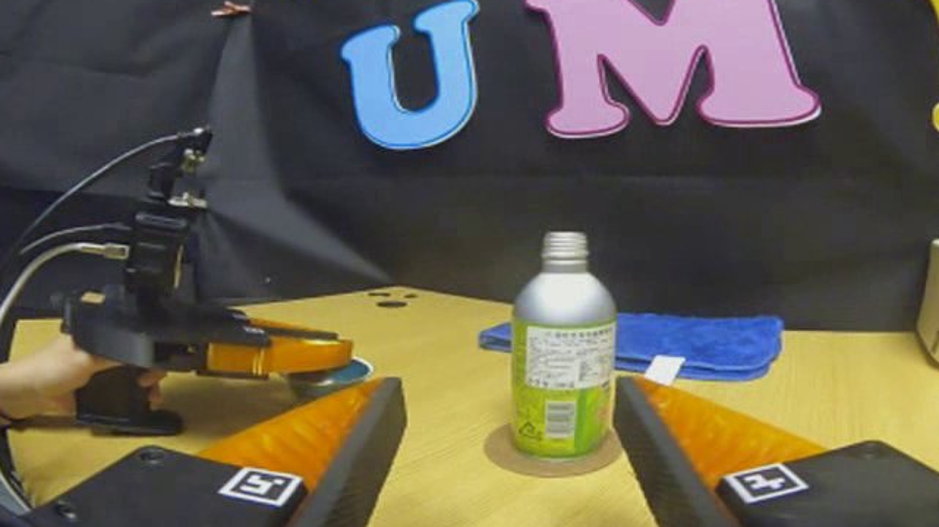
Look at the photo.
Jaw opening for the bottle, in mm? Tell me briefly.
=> Measured across, the bottle comes to 61 millimeters.
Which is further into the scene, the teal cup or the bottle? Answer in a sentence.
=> In terms of distance to the camera, between the teal cup and the bottle the larger belongs to the teal cup.
